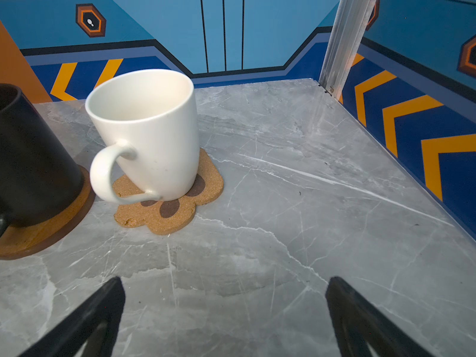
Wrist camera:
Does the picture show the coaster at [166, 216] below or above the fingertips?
above
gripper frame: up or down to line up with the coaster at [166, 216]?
down
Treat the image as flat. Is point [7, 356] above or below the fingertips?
below
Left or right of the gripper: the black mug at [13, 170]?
left
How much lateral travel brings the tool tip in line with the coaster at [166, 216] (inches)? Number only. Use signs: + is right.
-2.6
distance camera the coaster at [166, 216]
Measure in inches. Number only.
8.0
